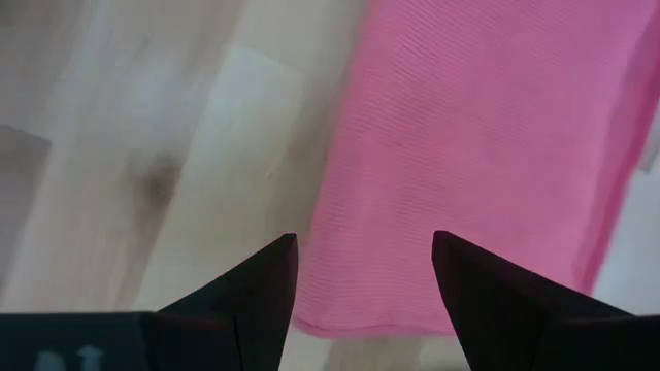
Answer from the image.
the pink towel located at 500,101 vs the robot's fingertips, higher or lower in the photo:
Higher
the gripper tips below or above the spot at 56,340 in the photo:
Above
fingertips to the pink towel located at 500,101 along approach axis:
6.1 cm
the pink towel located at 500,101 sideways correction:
Right: 6.7 cm
